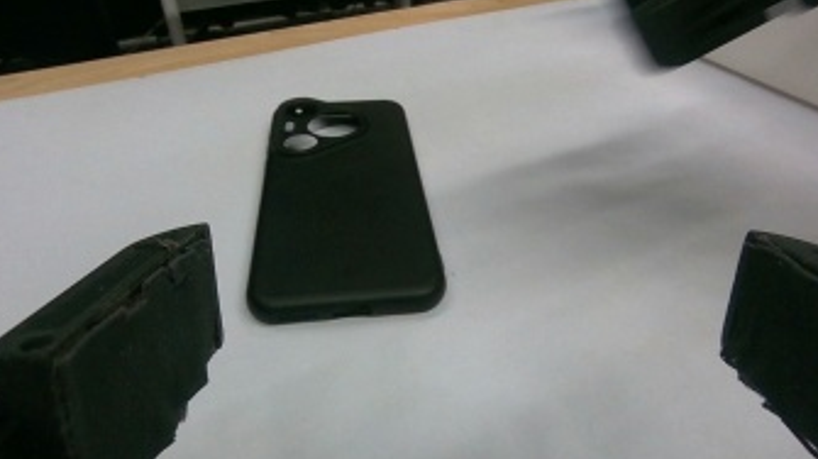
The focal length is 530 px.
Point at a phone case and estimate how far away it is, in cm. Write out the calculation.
Location: (343, 208)
Endpoints: (260, 213), (426, 200)
Size in pixels = sqrt((426 - 260)**2 + (213 - 200)**2) = 167 px
Real size ~ 7.6 cm
Distance = focal length * real size / size in pixels = 530 * 7.6 / 167 = 24.1 cm
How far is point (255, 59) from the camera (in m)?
0.390
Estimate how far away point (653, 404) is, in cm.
18.2
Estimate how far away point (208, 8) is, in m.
1.573
